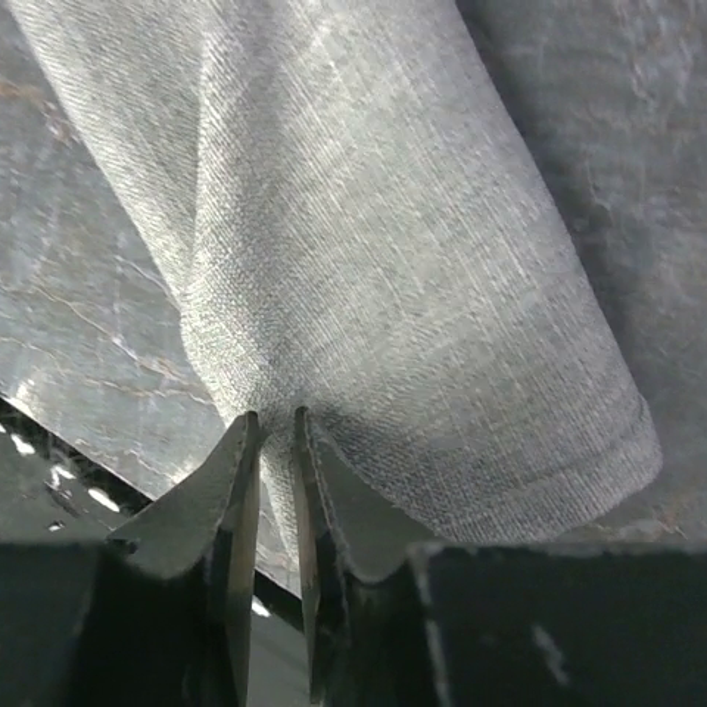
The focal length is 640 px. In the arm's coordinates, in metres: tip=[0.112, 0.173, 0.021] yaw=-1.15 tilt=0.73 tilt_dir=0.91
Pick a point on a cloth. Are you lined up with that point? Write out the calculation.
Cloth: at (293, 124)
Where the gripper would land if lowered straight down: (278, 426)
Gap right in the picture ~ 0.004 m
Gap up in the picture ~ 0.067 m
Picture right, in the arm's axes = (cos(yaw), sin(yaw)) = (cos(-1.15), sin(-1.15)) = (0.408, -0.913)
Picture up, in the arm's axes = (-sin(yaw), cos(yaw)) = (0.913, 0.408)
Move = gap right * picture right + gap up * picture up = 0.004 * (0.408, -0.913) + 0.067 * (0.913, 0.408) = (0.063, 0.024) m
Goal = tip + move = (0.112, 0.173) + (0.063, 0.024) = (0.175, 0.197) m
Length of the move = sqrt(0.063**2 + 0.024**2) = 0.067 m
Lined up (within 0.02 m)? 0.067 >= 0.02, so no
